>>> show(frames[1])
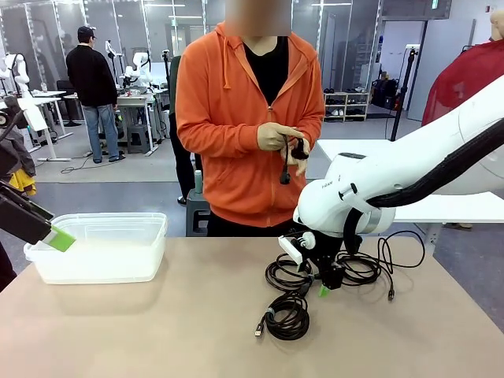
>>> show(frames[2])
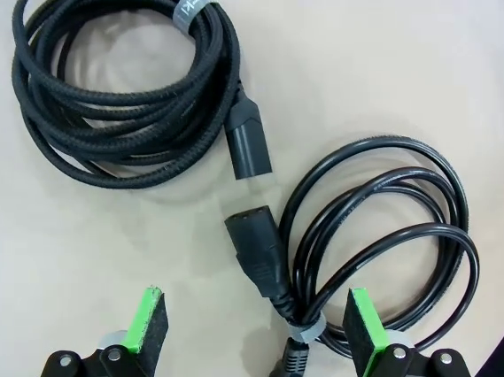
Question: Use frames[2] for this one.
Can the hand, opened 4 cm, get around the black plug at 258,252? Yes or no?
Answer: yes

